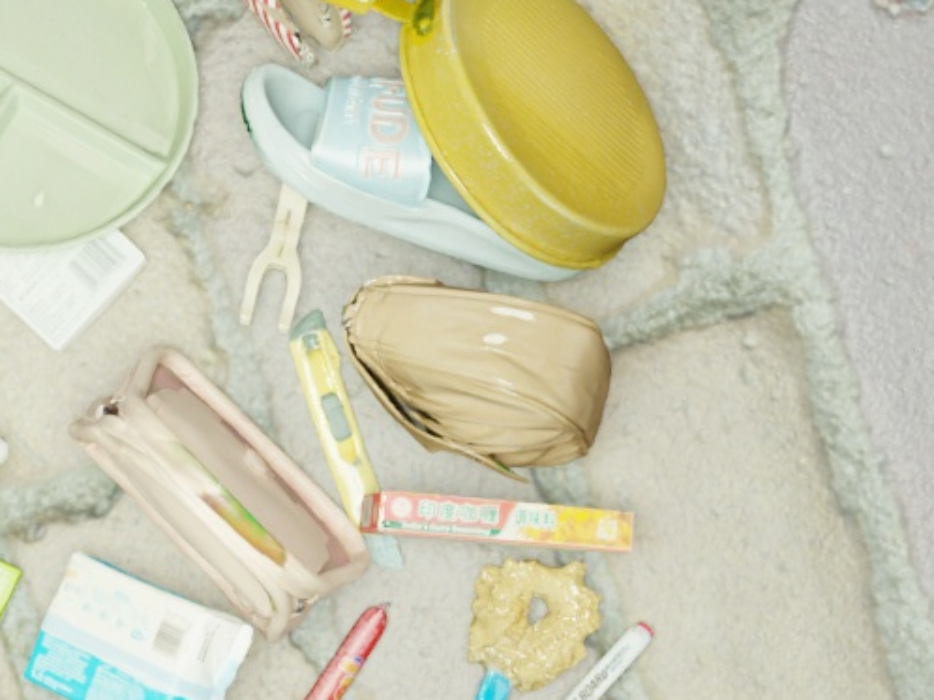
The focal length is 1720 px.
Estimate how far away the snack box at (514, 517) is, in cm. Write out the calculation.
Endpoints: (363, 510), (633, 533)
True size ~ 16.8 cm
Apparent size = sqrt((633 - 363)**2 + (533 - 510)**2) = 271 px
Depth = focal length * true size / apparent size = 1720 * 16.8 / 271 = 106.6 cm
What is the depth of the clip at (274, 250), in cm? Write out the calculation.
Endpoints: (284, 184), (252, 322)
True size ~ 8.9 cm
Apparent size = sqrt((284 - 252)**2 + (322 - 184)**2) = 142 px
Depth = focal length * true size / apparent size = 1720 * 8.9 / 142 = 107.8 cm
